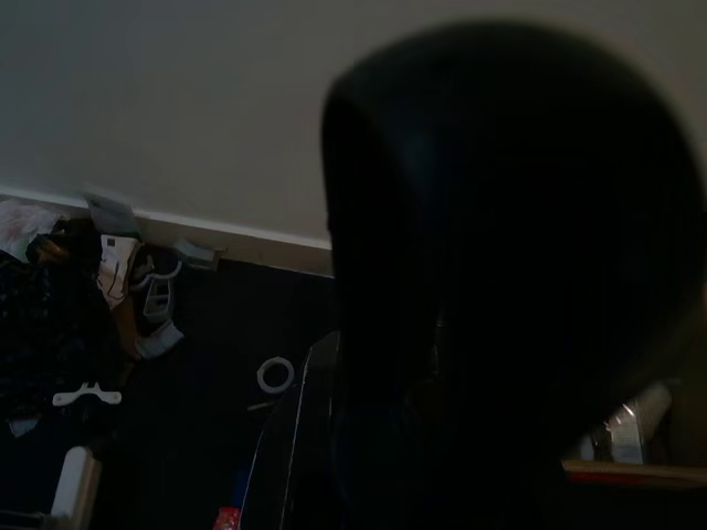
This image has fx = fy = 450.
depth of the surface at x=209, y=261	78.3 cm
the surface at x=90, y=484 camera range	56.1 cm
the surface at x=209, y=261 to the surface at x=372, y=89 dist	74.7 cm
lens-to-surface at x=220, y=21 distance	45.8 cm
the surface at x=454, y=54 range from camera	7.8 cm
